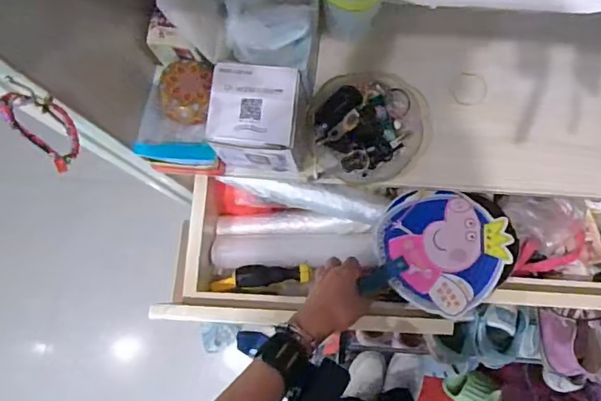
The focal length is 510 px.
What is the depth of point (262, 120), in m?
0.56
